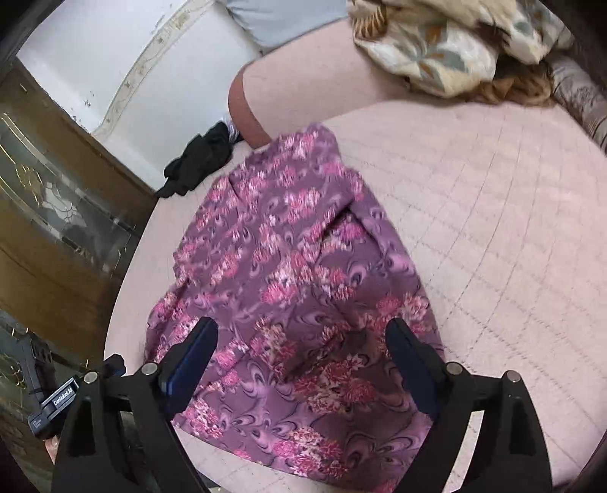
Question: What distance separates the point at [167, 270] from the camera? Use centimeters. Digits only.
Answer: 48.3

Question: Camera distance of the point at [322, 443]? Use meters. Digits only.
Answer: 0.156

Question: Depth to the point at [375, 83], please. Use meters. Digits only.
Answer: 0.383

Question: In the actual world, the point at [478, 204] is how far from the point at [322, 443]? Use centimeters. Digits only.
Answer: 28.6

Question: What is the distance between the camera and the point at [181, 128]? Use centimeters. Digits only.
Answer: 86.9

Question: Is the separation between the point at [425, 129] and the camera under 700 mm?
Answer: yes

